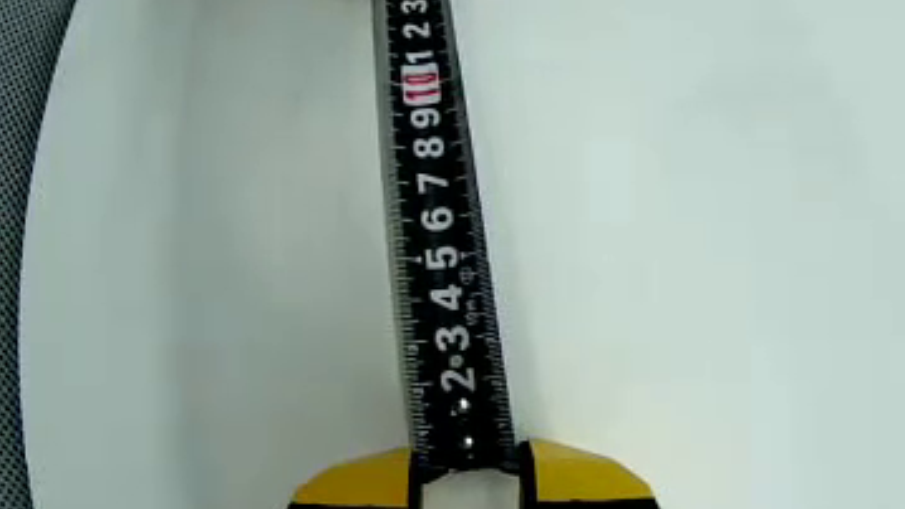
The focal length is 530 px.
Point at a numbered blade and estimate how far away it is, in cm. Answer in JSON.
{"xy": [460, 419], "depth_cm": 11.4}
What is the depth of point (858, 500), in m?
0.108
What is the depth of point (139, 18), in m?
0.189
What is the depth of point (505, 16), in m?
0.167
